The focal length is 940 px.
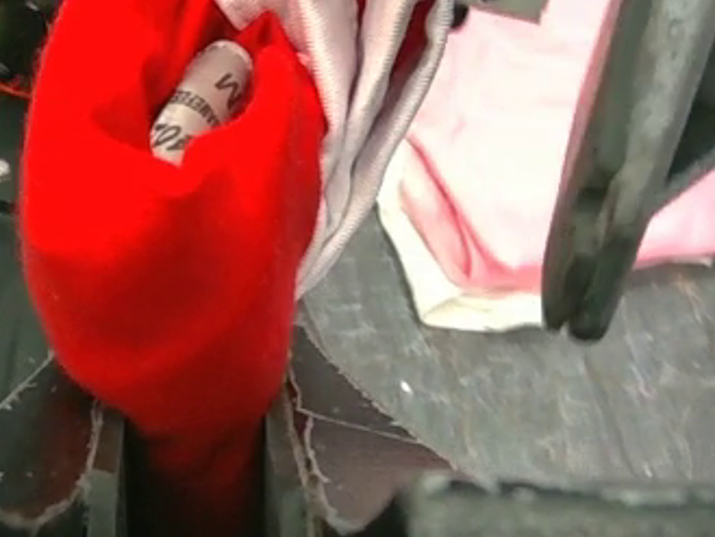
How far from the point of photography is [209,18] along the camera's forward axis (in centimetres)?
9.4

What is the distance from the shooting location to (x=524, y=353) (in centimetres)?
50.6

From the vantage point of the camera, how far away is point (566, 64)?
0.566 metres

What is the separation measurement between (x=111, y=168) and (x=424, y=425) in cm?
39.6

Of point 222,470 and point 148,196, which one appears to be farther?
point 222,470

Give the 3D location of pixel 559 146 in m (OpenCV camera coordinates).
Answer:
(0.109, -0.068, 0.534)

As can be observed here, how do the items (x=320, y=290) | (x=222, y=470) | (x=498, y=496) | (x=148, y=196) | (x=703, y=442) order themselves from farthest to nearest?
(x=703, y=442), (x=320, y=290), (x=222, y=470), (x=148, y=196), (x=498, y=496)

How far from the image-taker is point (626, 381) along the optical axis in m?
0.523

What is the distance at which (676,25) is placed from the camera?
3.29 inches

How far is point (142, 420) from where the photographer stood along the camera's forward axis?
0.090m

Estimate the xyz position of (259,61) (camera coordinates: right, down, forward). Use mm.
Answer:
(-10, -21, 92)

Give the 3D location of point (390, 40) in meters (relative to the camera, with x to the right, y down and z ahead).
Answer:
(0.003, -0.025, 0.102)

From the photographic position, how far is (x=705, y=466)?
0.515m

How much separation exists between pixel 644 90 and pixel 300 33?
3.4cm

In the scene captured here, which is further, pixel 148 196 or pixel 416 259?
pixel 416 259

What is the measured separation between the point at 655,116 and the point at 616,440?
44.3cm

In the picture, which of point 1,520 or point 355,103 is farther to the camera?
point 355,103

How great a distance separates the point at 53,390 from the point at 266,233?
3.0 centimetres

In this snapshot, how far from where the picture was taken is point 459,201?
1.598ft

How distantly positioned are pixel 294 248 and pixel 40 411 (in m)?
0.029

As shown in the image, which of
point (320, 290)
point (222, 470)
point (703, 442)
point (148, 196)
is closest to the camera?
point (148, 196)

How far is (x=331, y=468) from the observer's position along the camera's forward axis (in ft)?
0.257

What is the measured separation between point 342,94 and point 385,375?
37.4 centimetres
